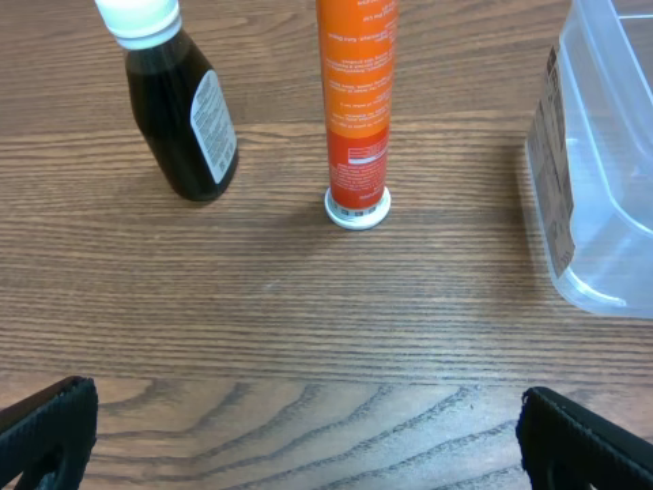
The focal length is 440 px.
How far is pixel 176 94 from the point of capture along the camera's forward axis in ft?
0.625

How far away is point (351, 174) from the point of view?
0.655 feet

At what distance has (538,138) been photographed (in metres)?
0.226

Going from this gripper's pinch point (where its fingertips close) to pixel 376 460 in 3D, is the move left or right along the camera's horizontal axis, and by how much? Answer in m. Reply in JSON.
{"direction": "right", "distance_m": 0.024}

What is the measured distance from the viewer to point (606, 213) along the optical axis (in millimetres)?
153

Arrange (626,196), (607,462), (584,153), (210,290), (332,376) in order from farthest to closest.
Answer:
(210,290), (332,376), (584,153), (626,196), (607,462)

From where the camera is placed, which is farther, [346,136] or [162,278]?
[162,278]

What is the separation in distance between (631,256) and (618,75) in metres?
0.064

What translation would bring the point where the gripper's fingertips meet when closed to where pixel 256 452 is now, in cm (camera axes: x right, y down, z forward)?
(-2.3, 5.0, 8.1)

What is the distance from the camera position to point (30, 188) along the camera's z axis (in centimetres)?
26.1

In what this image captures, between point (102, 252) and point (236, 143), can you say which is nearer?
point (102, 252)

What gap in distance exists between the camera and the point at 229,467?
0.569ft

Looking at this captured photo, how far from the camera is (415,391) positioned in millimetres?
186

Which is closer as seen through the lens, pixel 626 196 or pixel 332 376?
pixel 626 196

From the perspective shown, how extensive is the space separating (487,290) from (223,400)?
12.9 centimetres

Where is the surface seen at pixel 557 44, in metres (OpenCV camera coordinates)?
(0.098, -0.085, 0.191)

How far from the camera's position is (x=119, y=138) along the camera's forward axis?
0.919ft

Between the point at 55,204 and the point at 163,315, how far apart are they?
108mm

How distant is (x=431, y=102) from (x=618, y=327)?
6.33 inches

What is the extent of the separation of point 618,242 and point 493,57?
18.6 cm

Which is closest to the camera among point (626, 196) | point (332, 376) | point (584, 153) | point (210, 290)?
point (626, 196)

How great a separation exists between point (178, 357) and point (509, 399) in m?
0.143

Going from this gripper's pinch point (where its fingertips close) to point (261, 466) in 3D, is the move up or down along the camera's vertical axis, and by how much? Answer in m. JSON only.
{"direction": "down", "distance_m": 0.054}

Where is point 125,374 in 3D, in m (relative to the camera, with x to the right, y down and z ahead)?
(-0.091, 0.059, 0.196)

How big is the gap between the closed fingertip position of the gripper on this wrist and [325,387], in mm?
97

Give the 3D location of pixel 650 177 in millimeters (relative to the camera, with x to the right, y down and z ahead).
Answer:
(91, -19, 127)

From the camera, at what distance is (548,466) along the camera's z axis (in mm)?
86
